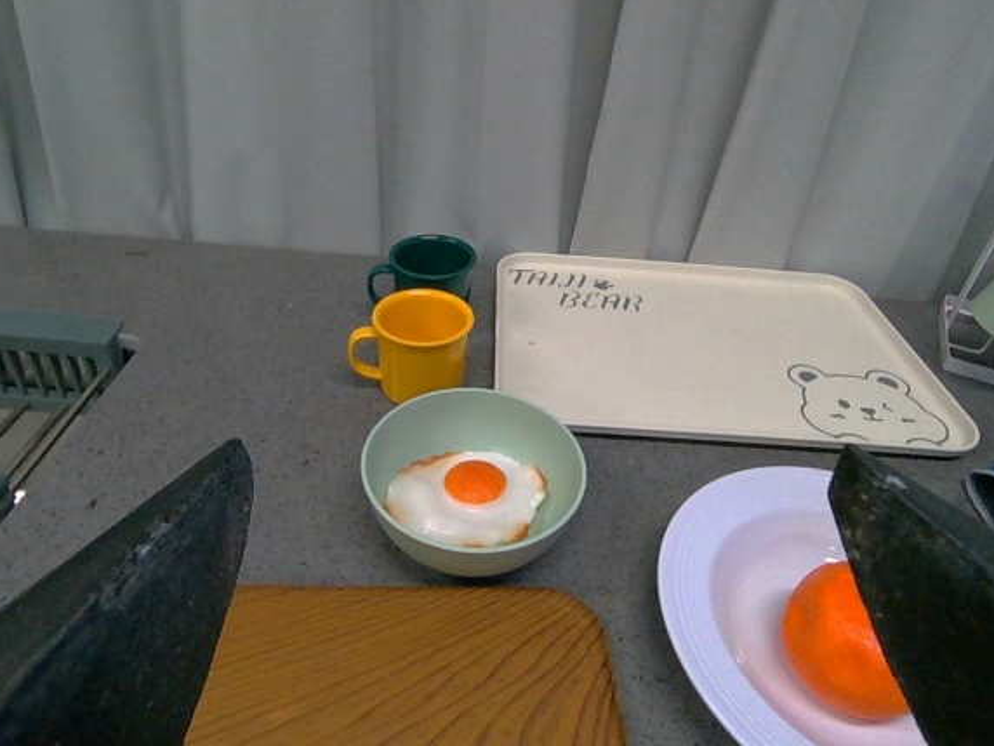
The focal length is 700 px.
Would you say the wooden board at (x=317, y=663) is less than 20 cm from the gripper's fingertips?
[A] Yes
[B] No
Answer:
[B] No
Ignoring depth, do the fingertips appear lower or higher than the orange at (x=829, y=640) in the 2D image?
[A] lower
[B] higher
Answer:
[B] higher
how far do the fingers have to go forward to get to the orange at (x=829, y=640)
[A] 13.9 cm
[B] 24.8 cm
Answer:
[A] 13.9 cm
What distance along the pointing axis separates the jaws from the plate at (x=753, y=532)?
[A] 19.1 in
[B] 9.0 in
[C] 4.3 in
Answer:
[B] 9.0 in
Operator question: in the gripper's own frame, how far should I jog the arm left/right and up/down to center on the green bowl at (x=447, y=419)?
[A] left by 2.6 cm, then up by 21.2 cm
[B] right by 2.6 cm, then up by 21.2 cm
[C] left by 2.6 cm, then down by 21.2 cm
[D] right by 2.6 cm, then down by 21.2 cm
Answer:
[C] left by 2.6 cm, then down by 21.2 cm
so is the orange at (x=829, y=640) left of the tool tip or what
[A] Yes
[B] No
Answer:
[B] No
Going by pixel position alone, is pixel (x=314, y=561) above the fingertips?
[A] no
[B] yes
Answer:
[A] no
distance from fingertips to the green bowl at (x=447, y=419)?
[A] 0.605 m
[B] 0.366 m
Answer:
[B] 0.366 m
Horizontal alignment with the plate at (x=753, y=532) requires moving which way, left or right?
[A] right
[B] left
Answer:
[A] right
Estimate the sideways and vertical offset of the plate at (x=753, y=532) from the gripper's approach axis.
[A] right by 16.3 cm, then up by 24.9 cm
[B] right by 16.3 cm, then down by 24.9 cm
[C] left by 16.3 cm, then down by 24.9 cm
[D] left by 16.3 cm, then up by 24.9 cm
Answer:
[B] right by 16.3 cm, then down by 24.9 cm
